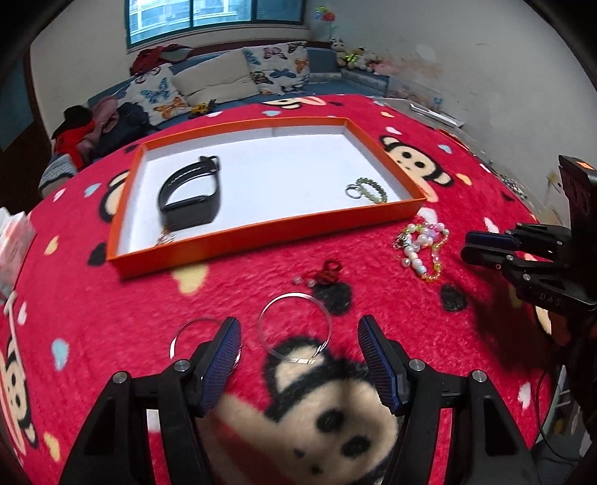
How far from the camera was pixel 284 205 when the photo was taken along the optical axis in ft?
0.714

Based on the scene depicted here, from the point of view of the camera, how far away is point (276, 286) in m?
0.171

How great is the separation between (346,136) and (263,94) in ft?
5.123

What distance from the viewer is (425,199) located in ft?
0.684

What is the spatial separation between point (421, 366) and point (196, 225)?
0.198 m

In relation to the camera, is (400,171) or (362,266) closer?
(362,266)

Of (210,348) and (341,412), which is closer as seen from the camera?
(210,348)

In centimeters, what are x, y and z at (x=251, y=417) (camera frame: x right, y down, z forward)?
(-3.0, 9.8, 11.6)

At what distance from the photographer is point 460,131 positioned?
49.8 centimetres

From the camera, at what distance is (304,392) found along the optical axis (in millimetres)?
129

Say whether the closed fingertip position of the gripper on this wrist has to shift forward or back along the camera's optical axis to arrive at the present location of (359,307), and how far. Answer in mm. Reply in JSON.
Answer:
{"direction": "forward", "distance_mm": 36}

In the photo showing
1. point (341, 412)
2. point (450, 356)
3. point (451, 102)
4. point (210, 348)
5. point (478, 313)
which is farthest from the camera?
point (451, 102)

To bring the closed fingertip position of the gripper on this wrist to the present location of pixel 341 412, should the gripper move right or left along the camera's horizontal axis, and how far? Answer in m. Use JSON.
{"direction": "right", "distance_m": 0.027}

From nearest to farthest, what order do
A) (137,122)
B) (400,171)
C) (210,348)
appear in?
(210,348), (400,171), (137,122)

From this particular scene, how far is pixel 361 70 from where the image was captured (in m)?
1.574

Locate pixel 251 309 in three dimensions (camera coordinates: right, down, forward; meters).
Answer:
(-0.034, 0.035, 0.158)

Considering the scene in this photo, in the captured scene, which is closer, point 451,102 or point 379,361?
point 379,361

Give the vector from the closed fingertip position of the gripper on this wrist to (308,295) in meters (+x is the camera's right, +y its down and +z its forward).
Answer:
(0.007, -0.008, 0.038)

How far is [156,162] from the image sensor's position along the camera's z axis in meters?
0.245

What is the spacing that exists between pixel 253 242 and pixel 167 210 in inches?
3.22

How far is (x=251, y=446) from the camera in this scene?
10.5 centimetres

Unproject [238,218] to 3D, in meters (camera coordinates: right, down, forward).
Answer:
(-0.056, -0.038, 0.203)

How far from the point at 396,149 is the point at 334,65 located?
2217 mm

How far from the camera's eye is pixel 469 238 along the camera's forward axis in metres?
0.178

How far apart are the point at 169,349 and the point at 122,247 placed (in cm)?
10.2

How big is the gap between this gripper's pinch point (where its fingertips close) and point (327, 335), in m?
0.034

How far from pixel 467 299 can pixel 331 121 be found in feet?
0.978
